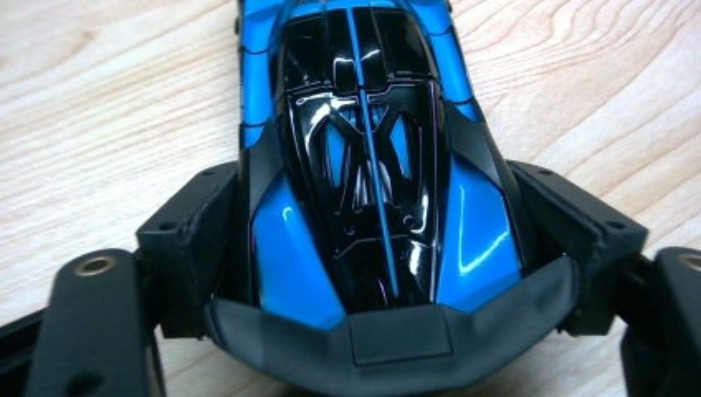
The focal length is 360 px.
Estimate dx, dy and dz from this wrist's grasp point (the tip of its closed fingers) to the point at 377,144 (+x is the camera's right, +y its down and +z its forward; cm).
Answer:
(0.1, -0.8, -2.5)

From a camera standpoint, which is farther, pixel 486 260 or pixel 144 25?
pixel 144 25

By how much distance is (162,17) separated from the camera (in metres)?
0.14

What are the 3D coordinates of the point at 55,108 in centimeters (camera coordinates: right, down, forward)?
(-10.3, -3.2, 12.4)

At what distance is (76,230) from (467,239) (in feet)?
0.36

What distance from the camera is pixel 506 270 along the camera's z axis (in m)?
0.08

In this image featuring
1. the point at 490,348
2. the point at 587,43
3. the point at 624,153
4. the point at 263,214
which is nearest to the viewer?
the point at 490,348

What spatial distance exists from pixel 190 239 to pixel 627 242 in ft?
0.27

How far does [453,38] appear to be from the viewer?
0.328ft

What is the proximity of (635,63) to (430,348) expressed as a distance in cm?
14.0

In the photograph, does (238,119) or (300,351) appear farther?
(238,119)

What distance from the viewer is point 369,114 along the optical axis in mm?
84

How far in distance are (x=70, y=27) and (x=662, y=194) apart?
21.9cm

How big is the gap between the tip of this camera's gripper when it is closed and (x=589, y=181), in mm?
71

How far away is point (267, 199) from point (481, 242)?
4.9cm

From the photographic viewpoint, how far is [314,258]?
0.254 ft

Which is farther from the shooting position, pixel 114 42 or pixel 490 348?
pixel 114 42

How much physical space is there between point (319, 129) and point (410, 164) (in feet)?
0.07

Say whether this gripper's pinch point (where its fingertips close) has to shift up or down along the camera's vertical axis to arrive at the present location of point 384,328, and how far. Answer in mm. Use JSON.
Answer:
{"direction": "down", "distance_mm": 27}

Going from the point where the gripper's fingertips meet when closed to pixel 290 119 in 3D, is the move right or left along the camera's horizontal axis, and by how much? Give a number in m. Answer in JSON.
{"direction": "left", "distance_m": 0.019}

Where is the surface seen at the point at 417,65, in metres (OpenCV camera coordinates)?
(0.017, -0.034, 0.090)

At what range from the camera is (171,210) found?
0.244 feet

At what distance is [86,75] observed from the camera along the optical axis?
5.10 inches

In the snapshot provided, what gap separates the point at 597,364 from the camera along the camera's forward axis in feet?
0.30

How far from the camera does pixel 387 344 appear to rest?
0.06m

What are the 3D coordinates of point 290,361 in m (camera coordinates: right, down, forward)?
(-0.010, 0.028, 0.061)

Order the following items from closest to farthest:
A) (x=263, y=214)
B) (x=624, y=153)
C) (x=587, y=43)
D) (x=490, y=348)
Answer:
(x=490, y=348), (x=263, y=214), (x=624, y=153), (x=587, y=43)
